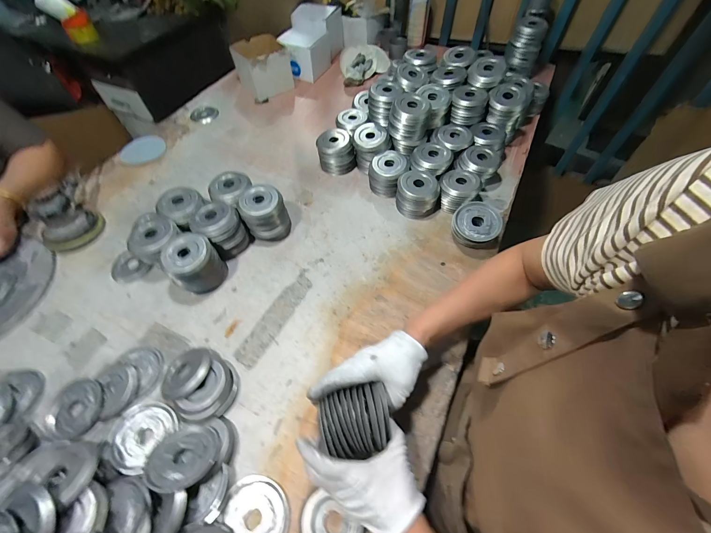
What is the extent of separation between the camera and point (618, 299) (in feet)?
0.685

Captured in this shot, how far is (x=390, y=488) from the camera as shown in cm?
33.8

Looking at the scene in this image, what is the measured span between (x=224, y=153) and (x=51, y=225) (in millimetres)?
411

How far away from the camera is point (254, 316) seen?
542 mm

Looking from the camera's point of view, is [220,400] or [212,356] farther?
[212,356]

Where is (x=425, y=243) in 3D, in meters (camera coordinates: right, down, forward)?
(0.147, -0.049, 0.629)

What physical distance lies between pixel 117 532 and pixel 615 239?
1.919 ft

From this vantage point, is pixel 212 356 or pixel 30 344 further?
pixel 30 344

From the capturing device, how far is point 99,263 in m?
0.624

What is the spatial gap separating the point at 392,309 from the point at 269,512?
0.335 m

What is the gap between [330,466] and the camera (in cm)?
33.1

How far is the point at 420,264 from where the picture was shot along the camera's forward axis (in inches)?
23.46

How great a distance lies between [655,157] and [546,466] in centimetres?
156.7

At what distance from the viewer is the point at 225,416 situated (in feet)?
1.463

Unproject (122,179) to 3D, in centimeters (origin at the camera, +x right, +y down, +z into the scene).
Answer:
(-62.3, -23.2, 79.7)

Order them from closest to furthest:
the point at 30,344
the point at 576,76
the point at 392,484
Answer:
the point at 392,484
the point at 30,344
the point at 576,76

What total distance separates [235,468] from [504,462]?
0.348 meters

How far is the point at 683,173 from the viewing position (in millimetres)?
195

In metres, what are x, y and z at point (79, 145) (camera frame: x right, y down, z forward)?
(-1.510, -0.663, 1.636)

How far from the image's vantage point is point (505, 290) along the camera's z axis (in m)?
0.425

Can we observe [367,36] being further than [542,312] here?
Yes

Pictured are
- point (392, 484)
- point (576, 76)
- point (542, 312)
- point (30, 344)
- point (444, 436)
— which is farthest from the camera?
point (576, 76)

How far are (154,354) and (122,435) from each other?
12.2 centimetres
